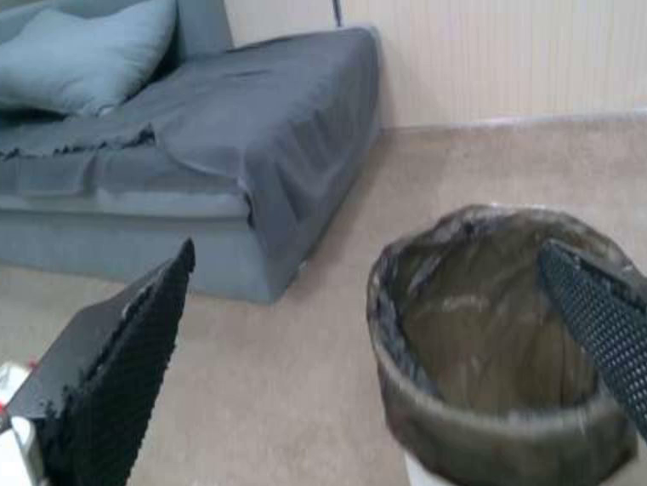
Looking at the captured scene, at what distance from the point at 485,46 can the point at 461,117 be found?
191mm

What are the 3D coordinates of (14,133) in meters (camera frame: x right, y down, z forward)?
(-1.029, -0.274, 1.383)

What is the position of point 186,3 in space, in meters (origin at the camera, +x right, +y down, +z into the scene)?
(-0.490, -0.642, 1.488)

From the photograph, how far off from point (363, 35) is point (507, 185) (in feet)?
1.747

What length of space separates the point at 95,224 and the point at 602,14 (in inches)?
56.46

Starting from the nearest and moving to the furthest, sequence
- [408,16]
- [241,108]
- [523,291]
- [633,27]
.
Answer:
[523,291]
[241,108]
[633,27]
[408,16]

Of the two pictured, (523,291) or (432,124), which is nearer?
(523,291)

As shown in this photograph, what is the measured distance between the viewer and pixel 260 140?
0.804 meters

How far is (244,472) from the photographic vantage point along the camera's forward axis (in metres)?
0.646

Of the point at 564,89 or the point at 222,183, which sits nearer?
the point at 222,183

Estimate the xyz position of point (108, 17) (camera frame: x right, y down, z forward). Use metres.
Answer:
(-0.757, -0.595, 1.461)

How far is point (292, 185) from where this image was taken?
2.821 feet

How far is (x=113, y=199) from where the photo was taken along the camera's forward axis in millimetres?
981

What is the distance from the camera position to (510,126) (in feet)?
4.360

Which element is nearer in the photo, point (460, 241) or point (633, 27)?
point (460, 241)

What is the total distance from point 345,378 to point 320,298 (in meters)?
0.203

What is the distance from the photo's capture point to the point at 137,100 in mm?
1266

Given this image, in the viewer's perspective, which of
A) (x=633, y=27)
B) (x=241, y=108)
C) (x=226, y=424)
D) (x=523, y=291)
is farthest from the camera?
(x=633, y=27)

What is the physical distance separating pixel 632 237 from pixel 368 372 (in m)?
0.578

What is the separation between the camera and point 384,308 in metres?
0.422

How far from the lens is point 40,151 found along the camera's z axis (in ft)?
3.535

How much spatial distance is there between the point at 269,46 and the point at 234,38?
0.268 m

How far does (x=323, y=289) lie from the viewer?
959 mm
